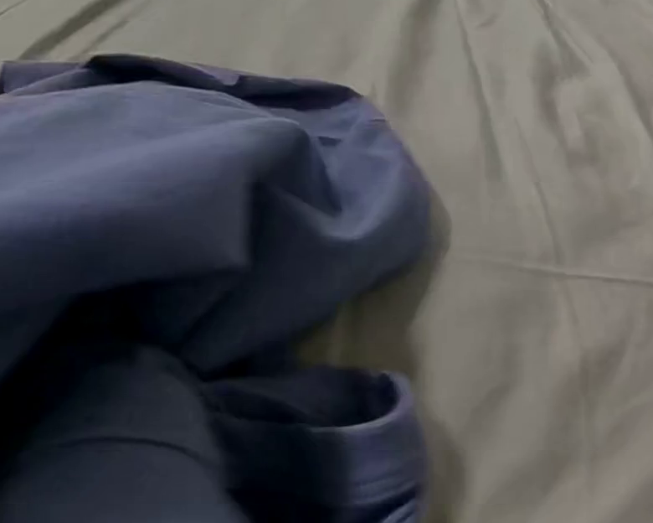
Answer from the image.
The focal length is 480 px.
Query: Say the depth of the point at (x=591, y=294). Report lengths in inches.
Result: 6.0
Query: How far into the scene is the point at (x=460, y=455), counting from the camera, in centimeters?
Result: 11.5
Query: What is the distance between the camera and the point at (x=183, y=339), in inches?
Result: 4.5
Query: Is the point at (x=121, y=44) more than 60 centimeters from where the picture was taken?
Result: nope
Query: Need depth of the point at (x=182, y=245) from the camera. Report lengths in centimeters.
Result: 9.6
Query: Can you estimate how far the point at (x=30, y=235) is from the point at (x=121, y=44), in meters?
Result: 0.271
